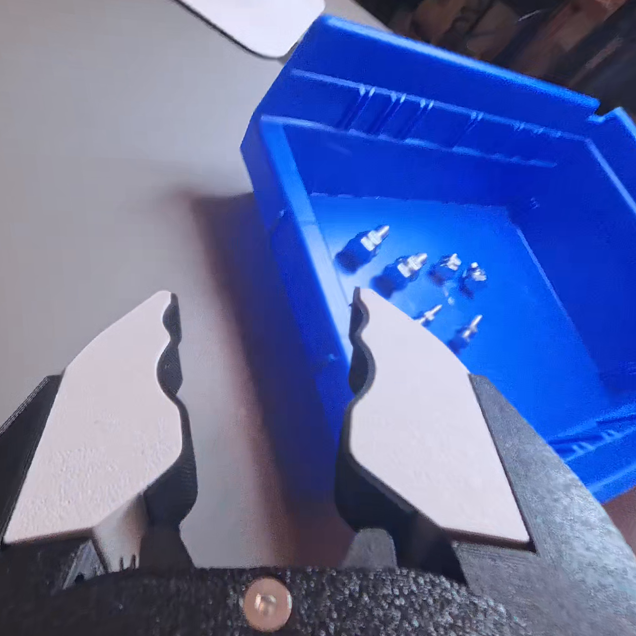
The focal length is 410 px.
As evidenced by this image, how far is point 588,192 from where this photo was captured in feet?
1.158

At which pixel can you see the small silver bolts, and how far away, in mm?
(409, 266), 276 mm

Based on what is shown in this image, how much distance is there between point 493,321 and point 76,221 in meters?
0.286

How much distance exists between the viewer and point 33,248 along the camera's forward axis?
0.571 feet

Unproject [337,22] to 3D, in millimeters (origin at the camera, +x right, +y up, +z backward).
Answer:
(7, 136, -189)

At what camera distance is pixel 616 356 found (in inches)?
13.78

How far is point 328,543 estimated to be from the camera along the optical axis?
0.620ft

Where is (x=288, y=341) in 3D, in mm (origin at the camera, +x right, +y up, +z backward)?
(-19, -13, -225)

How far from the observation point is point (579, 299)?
1.202 feet

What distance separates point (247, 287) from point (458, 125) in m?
0.178

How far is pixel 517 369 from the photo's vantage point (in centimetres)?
31.0

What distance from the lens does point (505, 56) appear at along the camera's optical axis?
163.1cm

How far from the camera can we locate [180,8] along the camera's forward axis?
0.304m
